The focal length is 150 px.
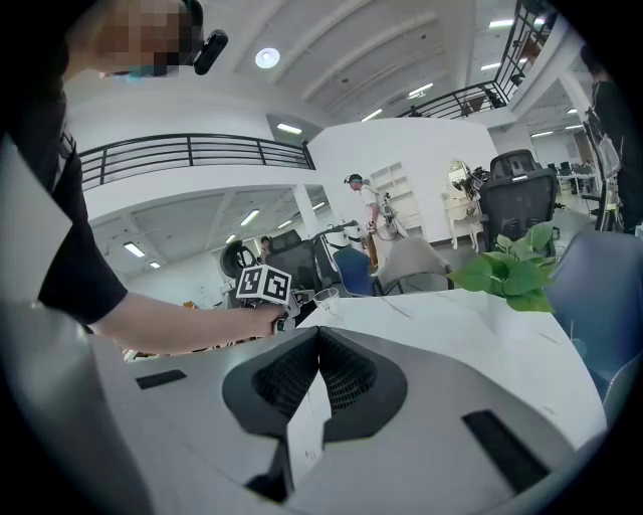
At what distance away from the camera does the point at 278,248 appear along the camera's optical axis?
1.475 meters

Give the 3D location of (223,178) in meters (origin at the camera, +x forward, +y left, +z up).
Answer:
(2.043, 1.581, 1.231)

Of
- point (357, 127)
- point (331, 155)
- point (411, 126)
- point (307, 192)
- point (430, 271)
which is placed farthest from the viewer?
point (307, 192)

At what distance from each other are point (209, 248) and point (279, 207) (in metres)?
3.416

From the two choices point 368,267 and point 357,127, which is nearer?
point 368,267

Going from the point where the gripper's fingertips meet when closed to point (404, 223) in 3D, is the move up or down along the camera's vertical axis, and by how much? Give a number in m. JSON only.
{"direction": "up", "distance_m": 0.682}

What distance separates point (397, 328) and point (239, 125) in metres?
4.273

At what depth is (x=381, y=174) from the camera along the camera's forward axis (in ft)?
9.091

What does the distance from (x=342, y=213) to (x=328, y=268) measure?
1.480 m

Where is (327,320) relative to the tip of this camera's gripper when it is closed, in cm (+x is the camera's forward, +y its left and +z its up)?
(38.3, -2.4, -16.7)

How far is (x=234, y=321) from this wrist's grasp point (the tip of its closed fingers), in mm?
200

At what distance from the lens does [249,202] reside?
366.7cm

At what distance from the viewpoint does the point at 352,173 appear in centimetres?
313.0

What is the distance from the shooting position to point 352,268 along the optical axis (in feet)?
4.739

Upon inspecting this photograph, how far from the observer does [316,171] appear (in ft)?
12.105

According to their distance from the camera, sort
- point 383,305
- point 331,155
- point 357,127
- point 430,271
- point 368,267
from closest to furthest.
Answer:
point 383,305 → point 430,271 → point 368,267 → point 357,127 → point 331,155

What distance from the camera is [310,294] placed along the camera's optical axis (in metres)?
0.370

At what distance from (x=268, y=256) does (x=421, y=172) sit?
117.18 inches

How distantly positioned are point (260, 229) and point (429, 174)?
239.26 inches

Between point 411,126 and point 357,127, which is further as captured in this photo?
point 357,127

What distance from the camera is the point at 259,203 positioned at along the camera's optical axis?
398.8 cm

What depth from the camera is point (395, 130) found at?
7.637 ft

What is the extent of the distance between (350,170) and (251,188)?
213.3cm

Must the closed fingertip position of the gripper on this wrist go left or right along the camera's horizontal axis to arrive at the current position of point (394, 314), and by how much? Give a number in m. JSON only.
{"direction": "right", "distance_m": 0.207}

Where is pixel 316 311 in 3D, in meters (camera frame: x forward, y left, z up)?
(0.581, 0.020, -0.223)

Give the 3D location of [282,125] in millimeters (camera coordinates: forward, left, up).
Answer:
(4121, 1319, 4375)

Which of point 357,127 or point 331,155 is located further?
point 331,155
